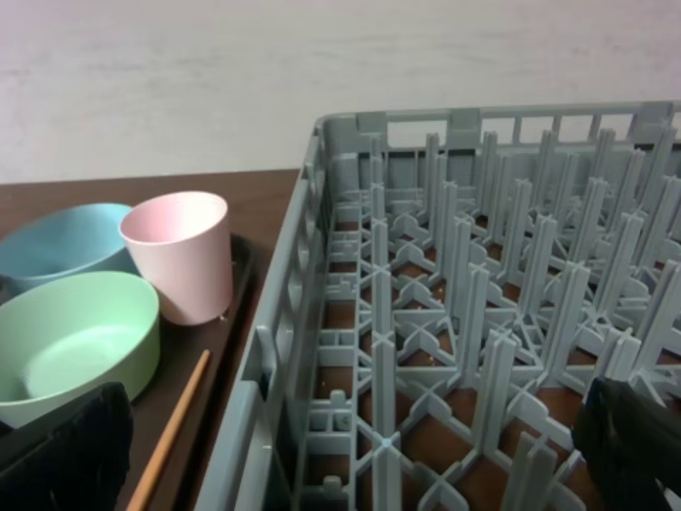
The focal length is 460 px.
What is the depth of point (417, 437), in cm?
25.8
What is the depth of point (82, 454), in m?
0.079
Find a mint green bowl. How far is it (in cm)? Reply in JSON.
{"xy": [70, 339], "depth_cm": 33.6}
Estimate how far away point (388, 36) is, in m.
0.526
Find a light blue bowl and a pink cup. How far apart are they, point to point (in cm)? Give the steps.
Light blue bowl: at (65, 246), depth ≈ 42.5 cm
Pink cup: at (199, 242), depth ≈ 30.8 cm
Difference across the image ≈ 16.2 cm
Depth difference = 42.5 - 30.8 = 11.7 cm
Distance = sqrt(difference across the image^2 + depth difference^2) = sqrt(16.2^2 + 11.7^2) = 20.0 cm
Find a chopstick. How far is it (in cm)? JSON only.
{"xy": [163, 446], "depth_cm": 26.1}
